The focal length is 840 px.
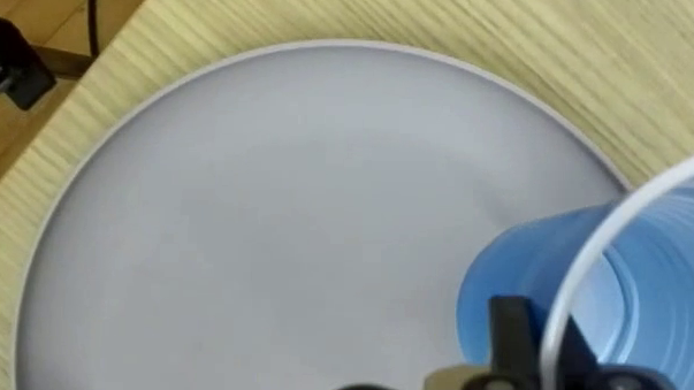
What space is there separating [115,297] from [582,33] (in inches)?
8.21

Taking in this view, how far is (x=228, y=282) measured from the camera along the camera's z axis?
336 mm

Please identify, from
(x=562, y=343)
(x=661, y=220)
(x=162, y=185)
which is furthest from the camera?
(x=162, y=185)

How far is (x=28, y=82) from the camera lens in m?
0.41

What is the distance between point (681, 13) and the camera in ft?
1.00

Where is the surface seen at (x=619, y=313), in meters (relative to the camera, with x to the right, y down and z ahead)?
(0.086, 0.037, 0.261)

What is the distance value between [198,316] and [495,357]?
8.55 inches

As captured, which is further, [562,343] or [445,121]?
[445,121]

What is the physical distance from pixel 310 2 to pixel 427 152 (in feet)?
0.24

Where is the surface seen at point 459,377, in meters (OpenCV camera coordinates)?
(0.020, 0.033, 0.147)

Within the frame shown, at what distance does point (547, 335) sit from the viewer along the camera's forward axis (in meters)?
0.15

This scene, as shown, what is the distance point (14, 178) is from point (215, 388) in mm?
120

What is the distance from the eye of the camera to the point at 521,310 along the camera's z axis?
0.16 meters

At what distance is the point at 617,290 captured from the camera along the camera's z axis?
0.26 m

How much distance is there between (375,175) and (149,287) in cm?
10.3

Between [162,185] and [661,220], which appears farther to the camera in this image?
[162,185]

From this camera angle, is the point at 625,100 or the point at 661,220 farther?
the point at 625,100

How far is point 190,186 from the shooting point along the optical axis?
1.100 feet

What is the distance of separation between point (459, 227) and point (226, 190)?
0.302ft

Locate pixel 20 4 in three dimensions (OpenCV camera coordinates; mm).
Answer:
(-467, -271, 1252)

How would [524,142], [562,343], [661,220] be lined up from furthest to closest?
[524,142]
[661,220]
[562,343]

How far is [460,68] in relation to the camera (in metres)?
0.30

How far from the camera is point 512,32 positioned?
316 mm
